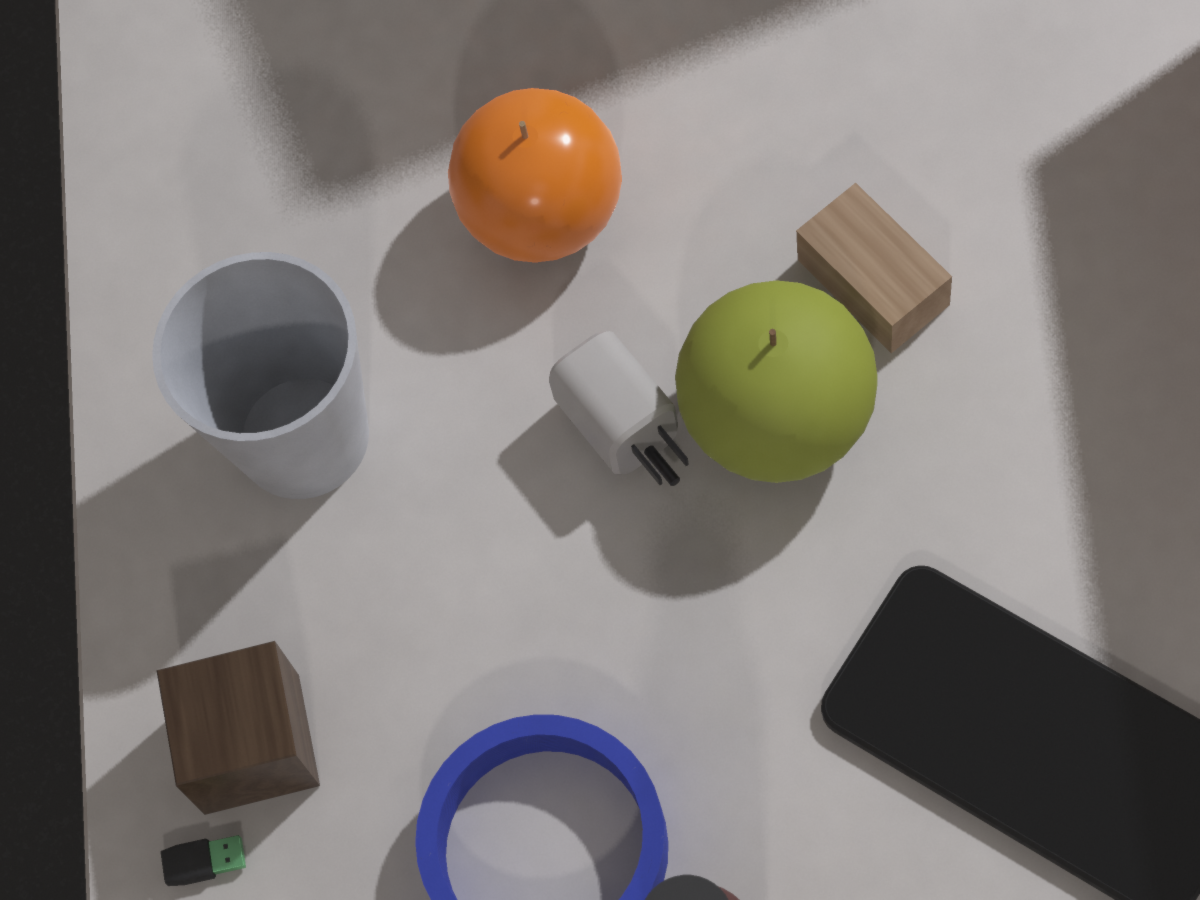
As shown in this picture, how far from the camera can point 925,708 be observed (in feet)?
3.095

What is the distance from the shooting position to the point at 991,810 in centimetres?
92.7

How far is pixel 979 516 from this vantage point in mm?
978

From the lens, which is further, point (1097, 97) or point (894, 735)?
point (1097, 97)

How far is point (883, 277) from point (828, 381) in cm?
7.5

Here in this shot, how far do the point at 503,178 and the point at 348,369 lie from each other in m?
0.110

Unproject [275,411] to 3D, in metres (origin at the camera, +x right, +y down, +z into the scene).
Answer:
(-0.131, -0.016, 1.019)

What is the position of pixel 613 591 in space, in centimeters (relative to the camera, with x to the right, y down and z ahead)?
(0.5, 5.5, 98.1)

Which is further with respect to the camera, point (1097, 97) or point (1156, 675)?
point (1097, 97)

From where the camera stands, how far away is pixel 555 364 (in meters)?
0.981

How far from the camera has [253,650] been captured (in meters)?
0.937

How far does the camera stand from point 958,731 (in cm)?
93.9

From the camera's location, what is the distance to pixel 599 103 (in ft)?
3.486

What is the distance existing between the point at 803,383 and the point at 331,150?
0.253 m

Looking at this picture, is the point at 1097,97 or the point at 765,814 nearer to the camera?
the point at 765,814

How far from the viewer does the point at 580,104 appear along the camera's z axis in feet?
3.293

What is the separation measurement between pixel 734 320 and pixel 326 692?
0.701ft

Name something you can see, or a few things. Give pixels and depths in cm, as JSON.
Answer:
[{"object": "USB stick", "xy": [201, 860], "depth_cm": 94.8}, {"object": "cube", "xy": [237, 728], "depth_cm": 92.6}]
